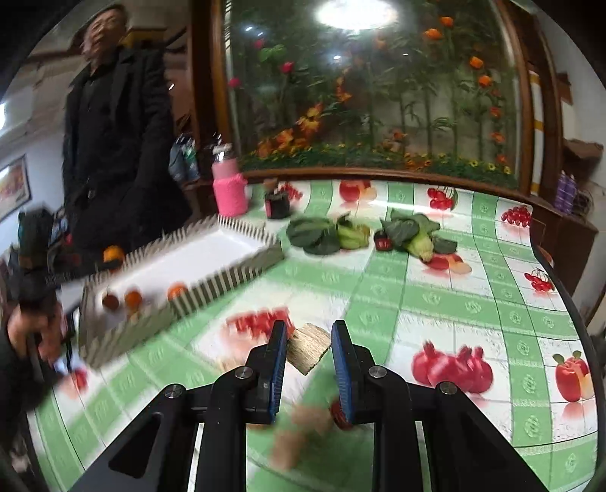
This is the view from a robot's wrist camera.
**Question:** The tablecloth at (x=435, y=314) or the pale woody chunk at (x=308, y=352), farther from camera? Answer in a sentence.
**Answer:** The tablecloth is farther.

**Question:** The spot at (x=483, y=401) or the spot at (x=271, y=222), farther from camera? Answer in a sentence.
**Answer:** The spot at (x=271, y=222) is farther.

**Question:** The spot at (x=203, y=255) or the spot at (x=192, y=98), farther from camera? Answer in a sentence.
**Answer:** The spot at (x=192, y=98) is farther.

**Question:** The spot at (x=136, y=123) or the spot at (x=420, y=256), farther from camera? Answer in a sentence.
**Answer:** The spot at (x=136, y=123) is farther.

